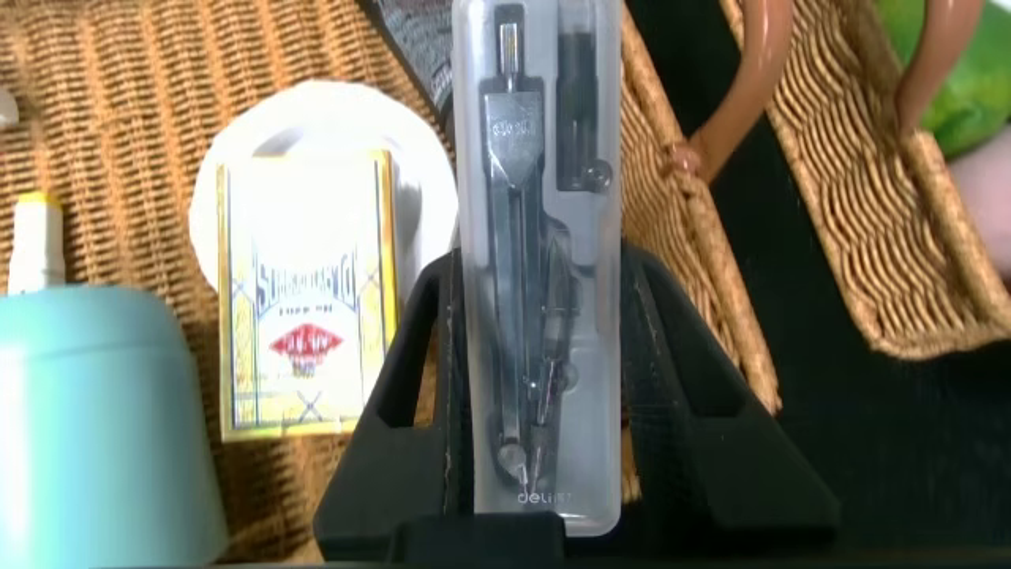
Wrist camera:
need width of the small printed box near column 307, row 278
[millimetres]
60 millimetres
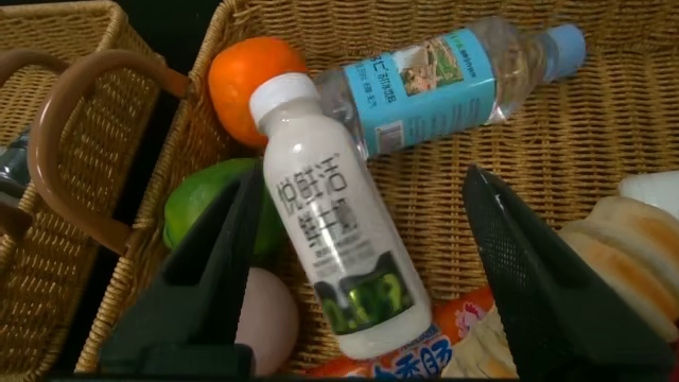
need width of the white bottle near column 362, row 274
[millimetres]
53 millimetres
